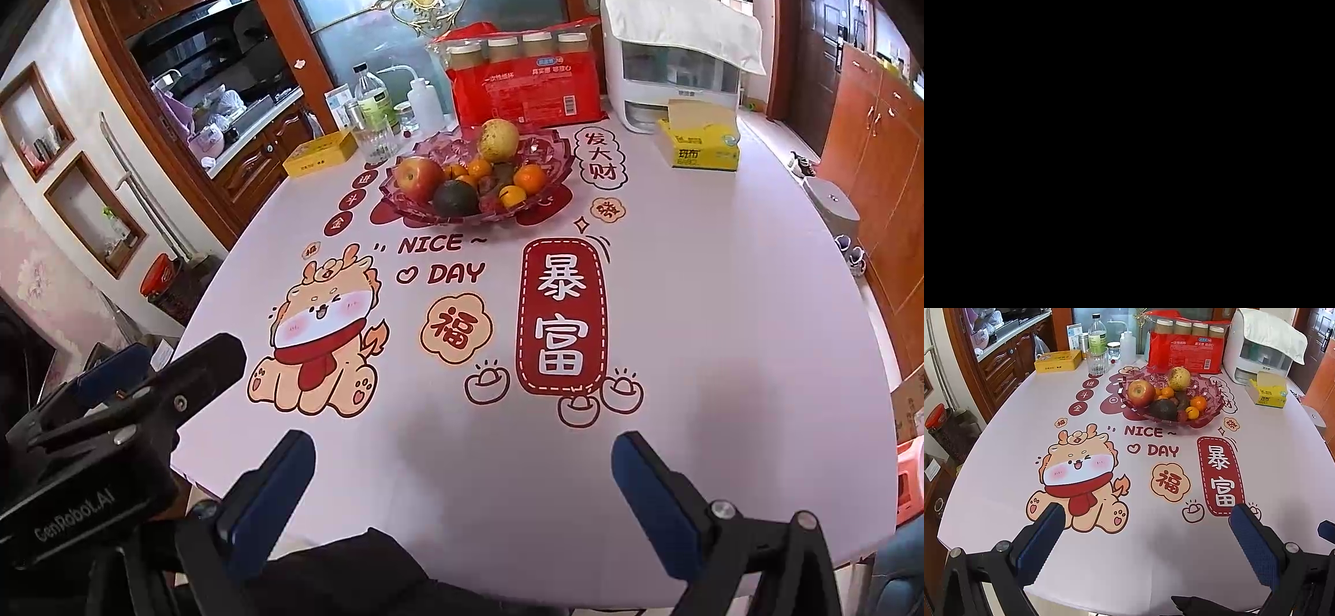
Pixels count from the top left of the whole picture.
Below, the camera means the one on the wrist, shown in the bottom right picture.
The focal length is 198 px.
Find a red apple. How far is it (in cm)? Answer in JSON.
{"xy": [1141, 392], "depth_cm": 45.7}
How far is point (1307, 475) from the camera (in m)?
0.41
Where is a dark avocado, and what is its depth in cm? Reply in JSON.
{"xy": [1163, 410], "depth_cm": 43.3}
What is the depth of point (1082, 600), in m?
0.24
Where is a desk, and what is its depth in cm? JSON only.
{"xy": [1291, 456], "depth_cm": 45.5}
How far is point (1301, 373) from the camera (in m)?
2.21
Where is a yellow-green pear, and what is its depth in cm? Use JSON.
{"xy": [1179, 378], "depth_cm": 51.8}
